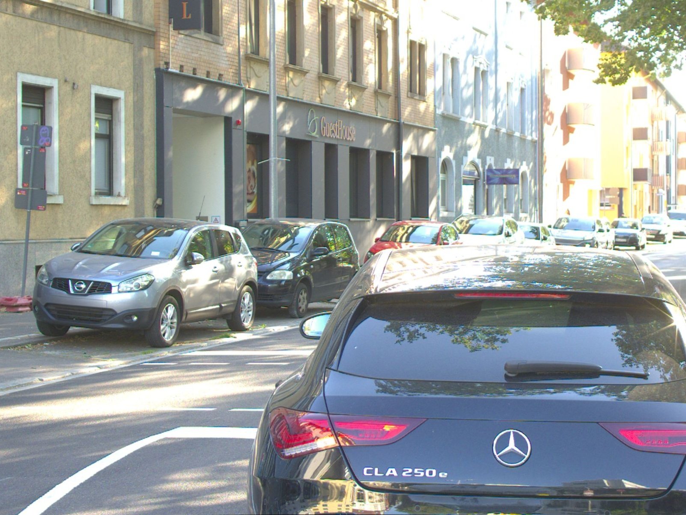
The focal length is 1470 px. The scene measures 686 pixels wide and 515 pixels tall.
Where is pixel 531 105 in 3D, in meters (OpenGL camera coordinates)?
(8.05, 6.45, -62.81)

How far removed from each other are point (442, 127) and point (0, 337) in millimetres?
30874

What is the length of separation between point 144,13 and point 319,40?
9.84 meters

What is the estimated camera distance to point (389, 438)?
443 centimetres

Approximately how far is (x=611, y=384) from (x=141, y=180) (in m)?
23.8

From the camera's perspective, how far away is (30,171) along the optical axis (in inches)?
946

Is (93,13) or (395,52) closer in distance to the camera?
(93,13)

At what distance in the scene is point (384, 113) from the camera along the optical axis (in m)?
42.4

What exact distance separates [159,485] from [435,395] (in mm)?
4603

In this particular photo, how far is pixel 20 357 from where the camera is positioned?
55.6 ft

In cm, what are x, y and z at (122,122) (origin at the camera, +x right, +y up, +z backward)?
(-412, 250, -2748)

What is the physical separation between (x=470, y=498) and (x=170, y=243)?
17.6 meters

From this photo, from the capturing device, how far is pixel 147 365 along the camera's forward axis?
17031 mm

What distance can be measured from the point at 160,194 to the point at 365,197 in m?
14.2

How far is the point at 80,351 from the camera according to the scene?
59.1 feet

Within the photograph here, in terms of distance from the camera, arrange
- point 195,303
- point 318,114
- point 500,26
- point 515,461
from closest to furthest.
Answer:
point 515,461 < point 195,303 < point 318,114 < point 500,26

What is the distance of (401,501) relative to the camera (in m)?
4.36

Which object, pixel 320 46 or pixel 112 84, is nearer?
pixel 112 84

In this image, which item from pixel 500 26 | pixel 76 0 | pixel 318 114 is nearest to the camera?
pixel 76 0

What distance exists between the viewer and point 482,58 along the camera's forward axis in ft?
177

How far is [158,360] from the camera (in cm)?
1741

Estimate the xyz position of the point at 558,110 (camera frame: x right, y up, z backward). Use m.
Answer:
(10.08, 6.82, -68.84)
